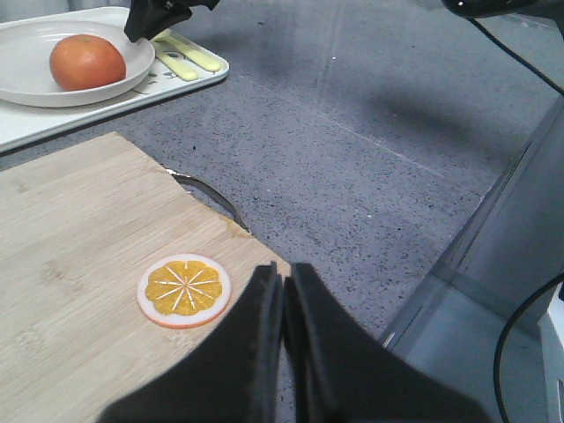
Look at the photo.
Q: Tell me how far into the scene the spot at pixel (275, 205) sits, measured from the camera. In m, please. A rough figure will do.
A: I'd say 0.37m.
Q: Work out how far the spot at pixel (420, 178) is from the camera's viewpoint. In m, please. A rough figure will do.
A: I'd estimate 0.43m.
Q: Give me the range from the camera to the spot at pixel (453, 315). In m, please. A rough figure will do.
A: Around 1.32m.
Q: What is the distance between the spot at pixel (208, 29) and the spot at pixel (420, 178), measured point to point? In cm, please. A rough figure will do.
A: Close to 43cm.
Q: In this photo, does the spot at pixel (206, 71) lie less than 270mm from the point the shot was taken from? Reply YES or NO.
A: NO
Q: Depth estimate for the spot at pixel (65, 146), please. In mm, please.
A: I'd say 403mm.
